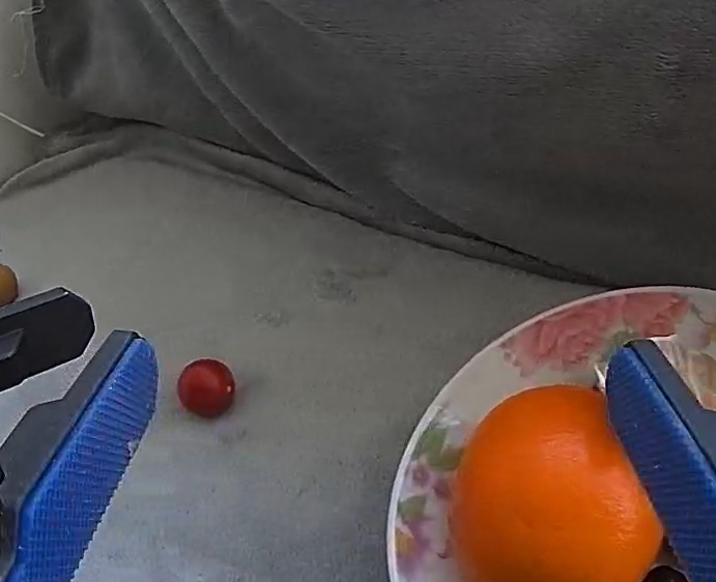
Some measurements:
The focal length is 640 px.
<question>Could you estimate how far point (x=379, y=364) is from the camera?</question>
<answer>I'd estimate 275 mm.</answer>
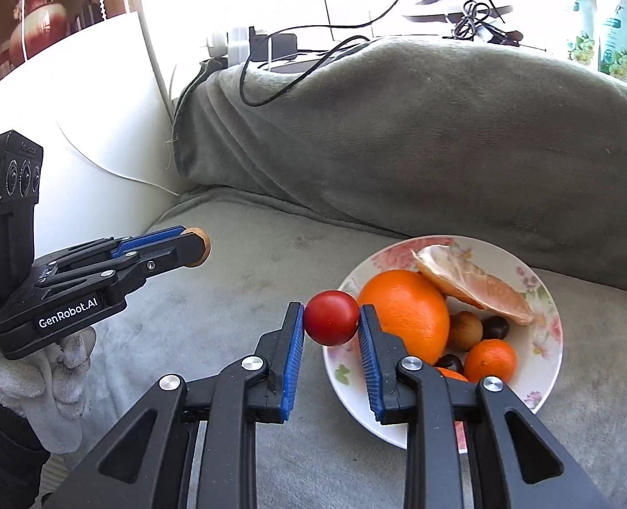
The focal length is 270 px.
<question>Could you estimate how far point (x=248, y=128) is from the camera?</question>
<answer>I'd estimate 295 mm.</answer>
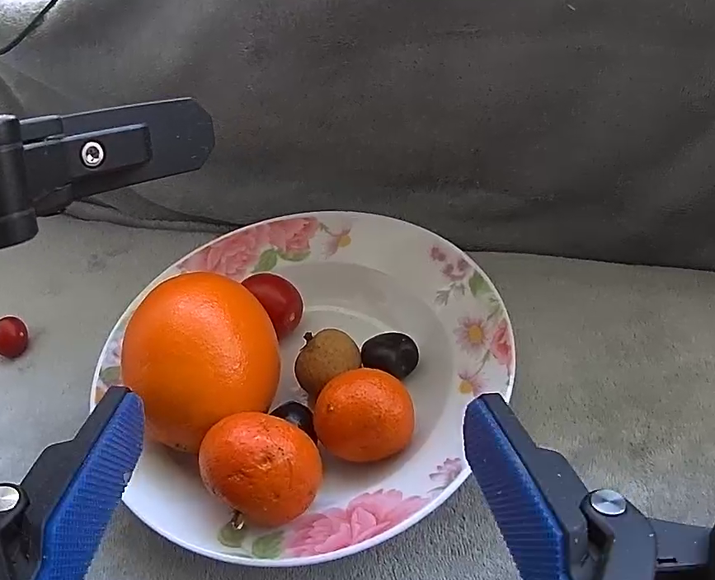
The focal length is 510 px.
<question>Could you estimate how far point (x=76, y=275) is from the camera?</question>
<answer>I'd estimate 305 mm.</answer>
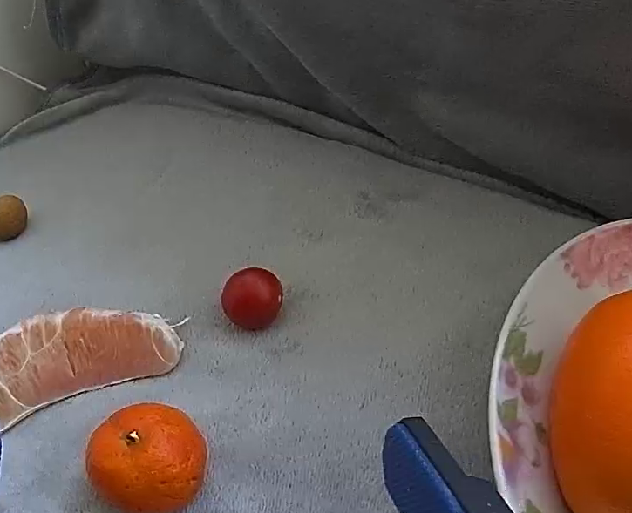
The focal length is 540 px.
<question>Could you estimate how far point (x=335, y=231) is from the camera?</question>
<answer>I'd estimate 256 mm.</answer>
